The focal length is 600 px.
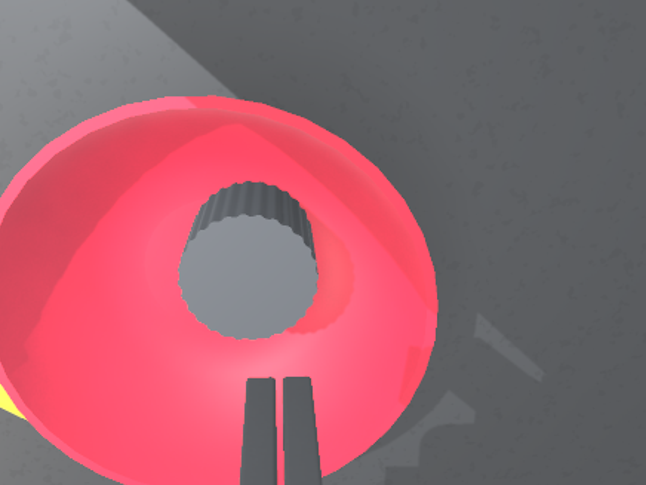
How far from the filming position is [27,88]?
0.18 meters

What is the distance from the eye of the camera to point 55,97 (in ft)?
0.59

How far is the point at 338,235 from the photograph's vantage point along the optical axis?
0.20 m

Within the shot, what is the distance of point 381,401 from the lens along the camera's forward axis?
0.622 feet

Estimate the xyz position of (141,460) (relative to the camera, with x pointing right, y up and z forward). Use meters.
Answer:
(-0.060, -0.072, 0.194)

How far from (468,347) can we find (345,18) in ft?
0.41

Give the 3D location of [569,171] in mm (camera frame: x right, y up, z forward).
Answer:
(81, 24, 202)

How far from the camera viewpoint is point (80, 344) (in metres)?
0.20

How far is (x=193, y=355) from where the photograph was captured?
21.4 cm

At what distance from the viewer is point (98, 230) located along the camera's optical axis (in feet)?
0.62

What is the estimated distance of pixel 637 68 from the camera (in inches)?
7.51

